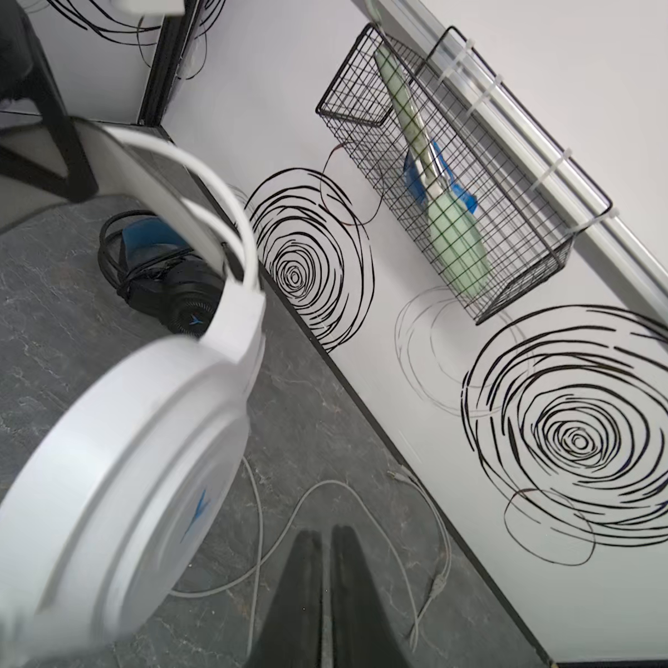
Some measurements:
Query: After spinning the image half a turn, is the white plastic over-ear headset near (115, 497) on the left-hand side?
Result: No
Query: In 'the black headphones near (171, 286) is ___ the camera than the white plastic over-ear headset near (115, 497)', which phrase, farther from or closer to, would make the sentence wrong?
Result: Closer to
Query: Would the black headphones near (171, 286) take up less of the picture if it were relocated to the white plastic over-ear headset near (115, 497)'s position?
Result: No
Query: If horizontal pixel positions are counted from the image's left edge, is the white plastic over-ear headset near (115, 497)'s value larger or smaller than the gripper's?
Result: Smaller
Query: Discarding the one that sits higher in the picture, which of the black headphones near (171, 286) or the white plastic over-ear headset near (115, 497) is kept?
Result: The white plastic over-ear headset
